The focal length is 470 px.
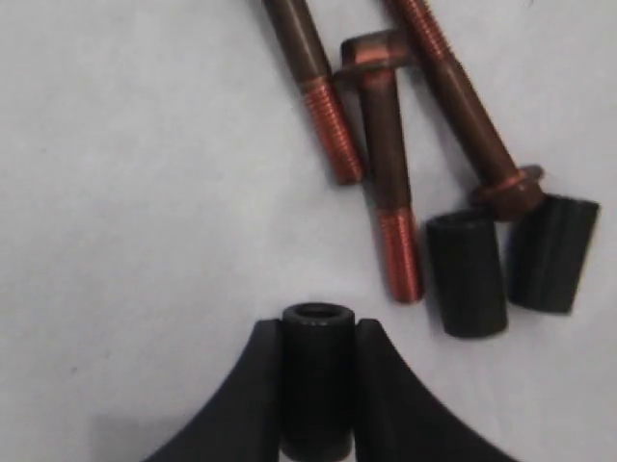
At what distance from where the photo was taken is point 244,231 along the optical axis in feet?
0.46

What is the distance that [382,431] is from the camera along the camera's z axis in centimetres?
7.4

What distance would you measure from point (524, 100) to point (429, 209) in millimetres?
45

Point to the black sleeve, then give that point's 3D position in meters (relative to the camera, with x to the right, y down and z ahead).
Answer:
[317,386], at (0.001, 0.039, 0.105)

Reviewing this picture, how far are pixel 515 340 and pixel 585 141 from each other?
0.07m

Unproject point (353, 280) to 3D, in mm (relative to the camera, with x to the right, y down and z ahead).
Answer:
(13, 22, 149)

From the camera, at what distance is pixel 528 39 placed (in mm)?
146

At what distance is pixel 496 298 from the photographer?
5.58 inches

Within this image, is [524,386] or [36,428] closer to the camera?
[36,428]

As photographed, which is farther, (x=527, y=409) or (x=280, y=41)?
(x=527, y=409)

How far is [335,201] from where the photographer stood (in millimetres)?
143

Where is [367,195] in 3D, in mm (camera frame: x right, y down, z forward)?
(17, -5, 145)

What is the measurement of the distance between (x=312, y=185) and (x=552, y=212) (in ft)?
0.23

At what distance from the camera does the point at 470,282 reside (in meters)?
0.14

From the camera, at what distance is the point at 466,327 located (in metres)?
0.14

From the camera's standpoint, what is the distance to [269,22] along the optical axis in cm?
13.0

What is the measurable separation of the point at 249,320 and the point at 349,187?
5.1 centimetres
